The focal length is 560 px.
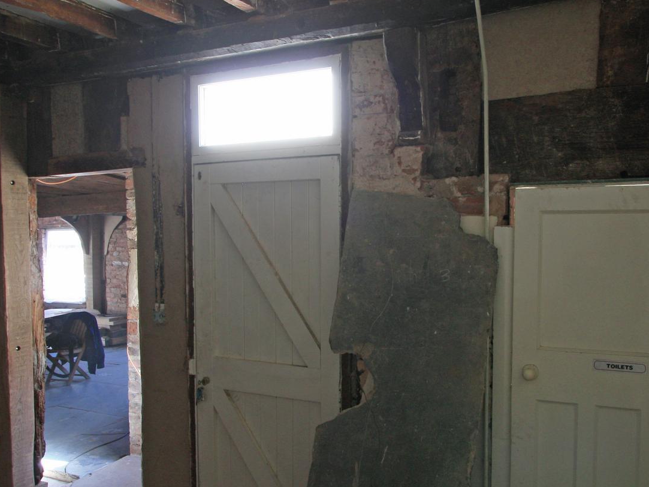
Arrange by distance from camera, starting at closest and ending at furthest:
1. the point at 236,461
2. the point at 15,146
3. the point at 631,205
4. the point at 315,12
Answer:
the point at 631,205 < the point at 315,12 < the point at 236,461 < the point at 15,146

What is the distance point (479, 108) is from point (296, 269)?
1118mm

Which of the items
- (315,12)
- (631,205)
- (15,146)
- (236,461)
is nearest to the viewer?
(631,205)

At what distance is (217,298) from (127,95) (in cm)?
123

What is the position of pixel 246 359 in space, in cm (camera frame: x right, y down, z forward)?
(-38, 59, 287)

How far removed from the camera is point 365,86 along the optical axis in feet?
8.11

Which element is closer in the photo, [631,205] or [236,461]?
[631,205]

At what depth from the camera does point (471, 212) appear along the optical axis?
7.30ft

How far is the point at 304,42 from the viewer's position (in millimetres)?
2551

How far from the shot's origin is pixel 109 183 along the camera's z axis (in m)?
7.75

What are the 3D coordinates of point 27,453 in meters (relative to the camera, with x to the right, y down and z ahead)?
(-1.82, 1.31, 3.63)

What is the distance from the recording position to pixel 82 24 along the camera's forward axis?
276cm

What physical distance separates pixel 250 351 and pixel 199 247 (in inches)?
23.7

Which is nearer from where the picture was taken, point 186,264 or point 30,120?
point 186,264

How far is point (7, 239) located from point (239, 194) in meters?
1.62

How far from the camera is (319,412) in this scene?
2650mm

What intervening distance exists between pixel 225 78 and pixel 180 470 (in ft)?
6.80

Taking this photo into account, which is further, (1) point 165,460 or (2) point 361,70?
(1) point 165,460

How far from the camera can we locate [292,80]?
8.96ft

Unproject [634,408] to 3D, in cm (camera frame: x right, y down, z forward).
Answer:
(113, 60, 192)

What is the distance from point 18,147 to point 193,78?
135cm

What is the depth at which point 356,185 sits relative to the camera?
2492mm

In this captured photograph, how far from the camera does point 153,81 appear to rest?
10.2 ft
